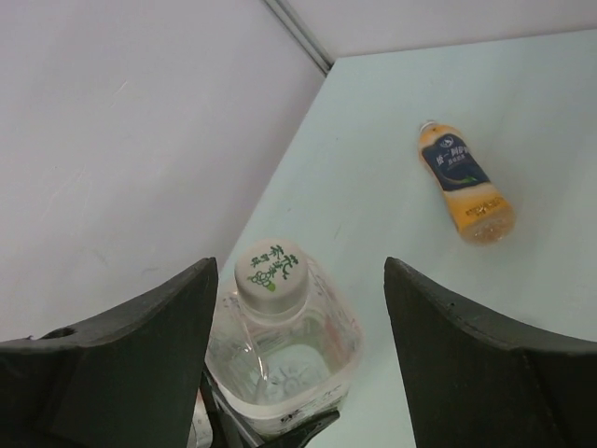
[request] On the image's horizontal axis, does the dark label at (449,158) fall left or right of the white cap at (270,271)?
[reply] right
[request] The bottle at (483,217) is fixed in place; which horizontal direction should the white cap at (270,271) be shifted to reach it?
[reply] right
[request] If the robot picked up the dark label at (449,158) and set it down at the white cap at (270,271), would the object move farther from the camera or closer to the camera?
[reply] closer
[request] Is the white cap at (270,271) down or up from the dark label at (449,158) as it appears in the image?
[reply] down
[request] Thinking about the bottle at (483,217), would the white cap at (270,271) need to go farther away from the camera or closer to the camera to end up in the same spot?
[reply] farther
